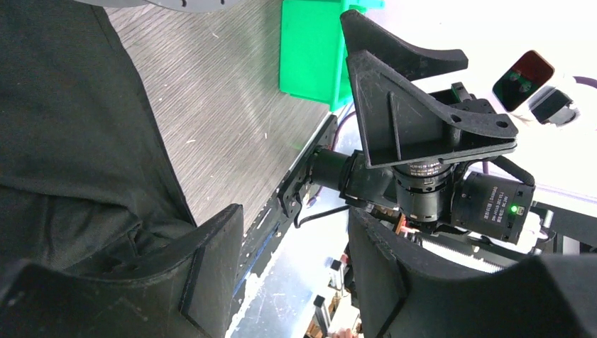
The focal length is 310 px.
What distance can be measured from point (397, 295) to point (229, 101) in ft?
0.89

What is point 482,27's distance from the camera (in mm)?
535

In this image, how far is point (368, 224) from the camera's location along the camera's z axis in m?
0.11

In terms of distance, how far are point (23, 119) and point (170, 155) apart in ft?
0.39

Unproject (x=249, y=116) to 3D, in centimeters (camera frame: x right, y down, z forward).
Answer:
(-5.5, -5.9, 34.6)

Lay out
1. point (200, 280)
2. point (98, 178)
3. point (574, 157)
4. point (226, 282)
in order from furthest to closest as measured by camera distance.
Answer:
point (574, 157)
point (98, 178)
point (226, 282)
point (200, 280)

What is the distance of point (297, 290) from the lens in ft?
2.20

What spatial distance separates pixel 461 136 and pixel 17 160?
249mm

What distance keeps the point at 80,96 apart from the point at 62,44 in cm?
2.8

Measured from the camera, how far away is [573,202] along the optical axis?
0.64 metres

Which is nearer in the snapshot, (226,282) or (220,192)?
(226,282)

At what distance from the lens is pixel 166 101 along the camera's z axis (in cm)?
24.2

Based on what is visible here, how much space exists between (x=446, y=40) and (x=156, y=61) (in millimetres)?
549

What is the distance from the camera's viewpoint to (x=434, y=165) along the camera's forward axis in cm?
26.1

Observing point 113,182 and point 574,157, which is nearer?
point 113,182

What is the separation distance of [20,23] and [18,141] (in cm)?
5.7

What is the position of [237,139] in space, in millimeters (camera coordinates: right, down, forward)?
(-67, -32, 339)

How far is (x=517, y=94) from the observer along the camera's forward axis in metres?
0.25

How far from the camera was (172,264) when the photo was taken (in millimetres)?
70

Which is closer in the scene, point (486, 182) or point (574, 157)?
point (486, 182)

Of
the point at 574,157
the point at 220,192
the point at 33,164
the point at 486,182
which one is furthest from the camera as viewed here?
the point at 574,157

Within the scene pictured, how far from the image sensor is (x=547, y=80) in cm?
22.7

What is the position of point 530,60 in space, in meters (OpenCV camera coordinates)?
(0.188, -0.088, 0.245)
